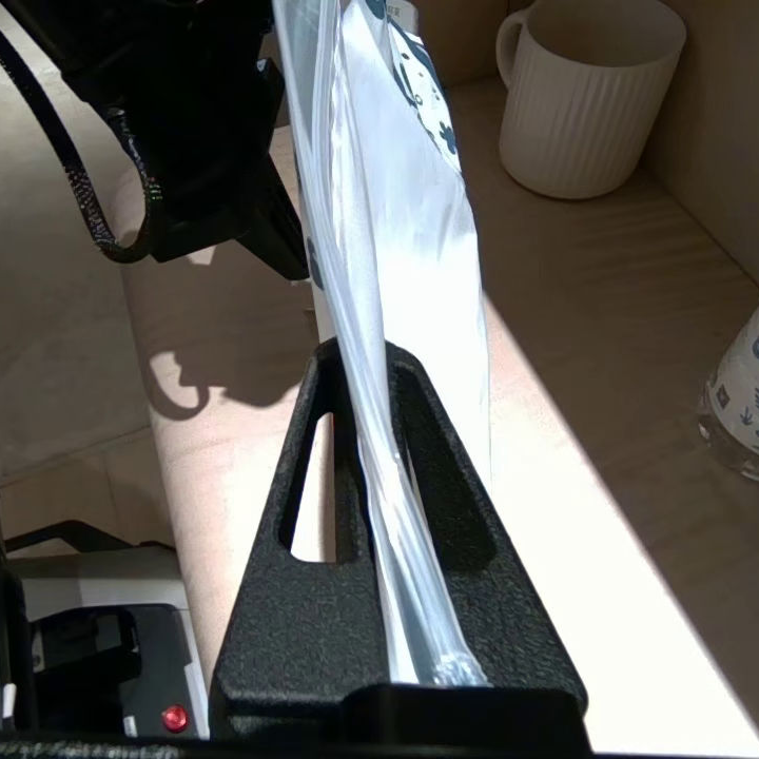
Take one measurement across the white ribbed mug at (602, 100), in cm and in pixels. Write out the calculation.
True span ≈ 8.8 cm
Edges: (506, 100), (663, 100)
Apparent span = 663 - 506 = 157 px
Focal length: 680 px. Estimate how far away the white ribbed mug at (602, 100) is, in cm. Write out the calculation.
Depth = focal length × true span / apparent span = 680 × 8.8 / 157 = 38.1 cm
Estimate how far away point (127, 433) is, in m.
1.250
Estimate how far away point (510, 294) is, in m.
0.400
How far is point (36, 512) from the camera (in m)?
1.178
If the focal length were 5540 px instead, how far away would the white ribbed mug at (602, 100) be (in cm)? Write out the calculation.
Depth = focal length × true span / apparent span = 5540 × 8.8 / 157 = 310.5 cm
